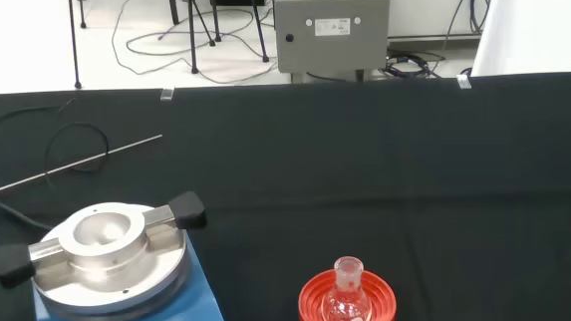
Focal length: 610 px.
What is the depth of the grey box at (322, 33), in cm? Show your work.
Real size: about 41.6 cm
Opposite edges: (276, 33), (387, 33)
Size in the image = 387 - 276 = 111 px
Distance from the camera = focal length * real size / size in the image = 610 * 41.6 / 111 = 228.6 cm
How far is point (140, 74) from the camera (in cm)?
269.4
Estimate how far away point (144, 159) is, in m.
0.873
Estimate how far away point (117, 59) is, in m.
2.809
